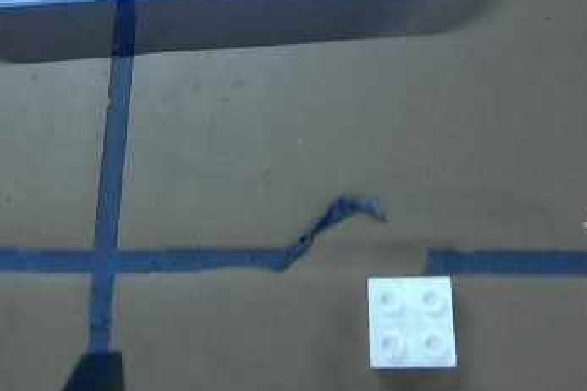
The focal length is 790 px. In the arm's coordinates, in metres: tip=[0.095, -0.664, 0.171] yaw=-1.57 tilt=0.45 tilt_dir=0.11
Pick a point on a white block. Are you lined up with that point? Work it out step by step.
White block: at (411, 329)
Spot straight below the gripper: (357, 362)
Gap right in the picture ≈ 0.021 m
Gap up in the picture ≈ 0.012 m
Picture right, in the arm's axes = (cos(yaw), sin(yaw)) = (cos(-1.57), sin(-1.57)) = (0.001, -1.000)
Picture up, in the arm's axes = (-sin(yaw), cos(yaw)) = (1.000, 0.001)
Move = gap right · picture right + gap up · picture up = 0.021 · (0.001, -1.000) + 0.012 · (1.000, 0.001) = (0.012, -0.021) m
Goal = tip + move = (0.095, -0.664) + (0.012, -0.021) = (0.107, -0.685) m
Length of the move = √(0.012² + (-0.021)²) = 0.024 m
Lined up (within 0.02 m)? 0.024 ≥ 0.02, so no
